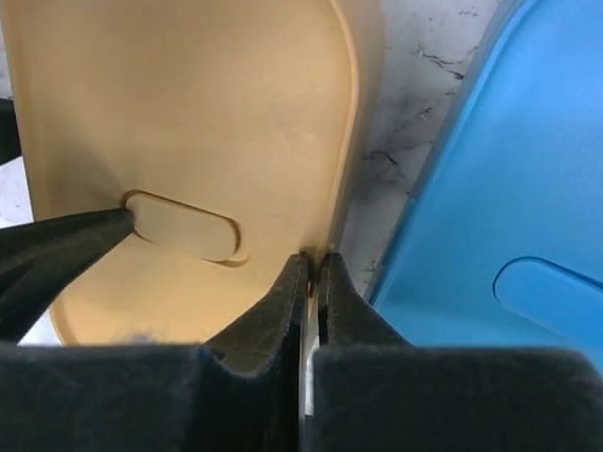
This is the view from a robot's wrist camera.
Which is at a greater distance from the camera, the spot at pixel (376,247) or the spot at pixel (362,9)? The spot at pixel (376,247).
Which is at a greater distance from the camera, the blue lunch-box shell at (555,152) or the spot at pixel (45,29)? The spot at pixel (45,29).
Which is at a greater distance from the camera, the spot at pixel (168,9) or the spot at pixel (72,257)? The spot at pixel (72,257).
Which is at a greater distance from the camera, the spot at pixel (51,89) or the spot at pixel (192,11)? The spot at pixel (51,89).
Let me check the distance from the blue lunch-box shell at (555,152) to the spot at pixel (362,9). [centimeters] Write numbers in words. Six centimetres.
What is the direct line distance between the spot at pixel (192,11) and the spot at pixel (45,29)? [centimeters] Write numbers in words. Five centimetres.
